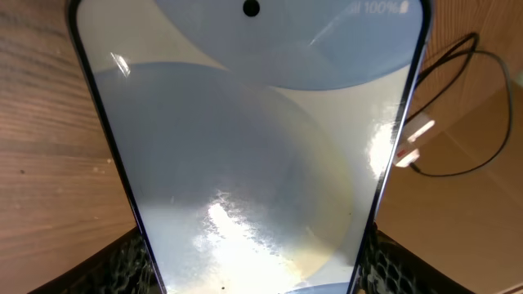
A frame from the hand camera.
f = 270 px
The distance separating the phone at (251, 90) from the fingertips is 2.3 inches.
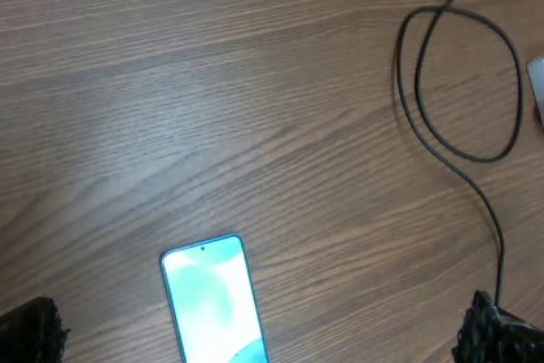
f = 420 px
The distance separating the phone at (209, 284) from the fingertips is 11.6 inches.
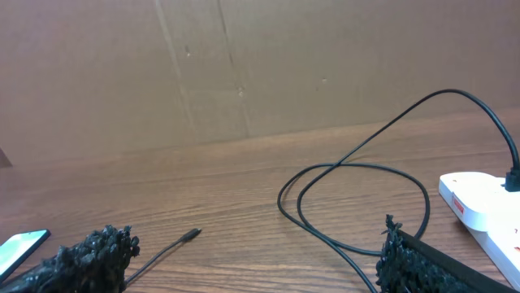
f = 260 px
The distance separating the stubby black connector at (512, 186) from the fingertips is 12.6 inches.
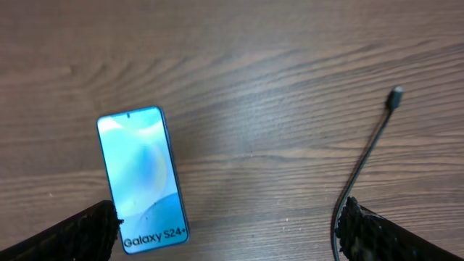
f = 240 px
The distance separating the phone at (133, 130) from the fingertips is 8.0 inches.
